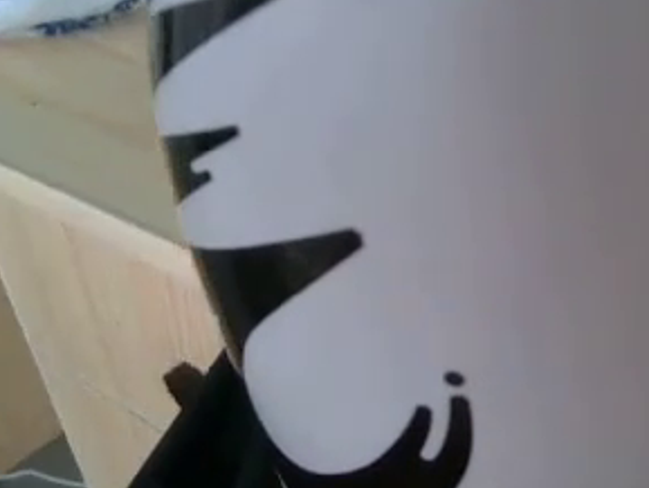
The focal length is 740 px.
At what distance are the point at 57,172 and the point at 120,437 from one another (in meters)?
0.20

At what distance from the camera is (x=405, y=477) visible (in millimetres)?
66

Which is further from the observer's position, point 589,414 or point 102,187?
point 102,187

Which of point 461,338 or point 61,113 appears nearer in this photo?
point 461,338

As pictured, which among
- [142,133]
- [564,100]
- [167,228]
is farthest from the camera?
[142,133]

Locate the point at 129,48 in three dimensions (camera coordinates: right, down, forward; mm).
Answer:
(-124, -127, 523)

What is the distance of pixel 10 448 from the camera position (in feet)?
4.57

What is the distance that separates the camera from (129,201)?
354 mm

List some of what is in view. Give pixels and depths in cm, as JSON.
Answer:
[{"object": "bottle", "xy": [573, 261], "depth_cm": 5.3}]

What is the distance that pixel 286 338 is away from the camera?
0.07 metres

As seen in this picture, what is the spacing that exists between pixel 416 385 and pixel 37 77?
18.80 inches

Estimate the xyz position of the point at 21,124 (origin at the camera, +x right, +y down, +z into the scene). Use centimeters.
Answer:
(-15.9, -6.3, 43.4)

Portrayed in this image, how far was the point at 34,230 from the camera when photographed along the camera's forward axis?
39.4 centimetres

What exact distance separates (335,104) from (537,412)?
2.9 cm

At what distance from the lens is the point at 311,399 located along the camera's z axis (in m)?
0.07

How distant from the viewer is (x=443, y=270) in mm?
56

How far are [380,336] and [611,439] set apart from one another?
0.02 m

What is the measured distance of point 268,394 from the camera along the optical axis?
2.91 inches
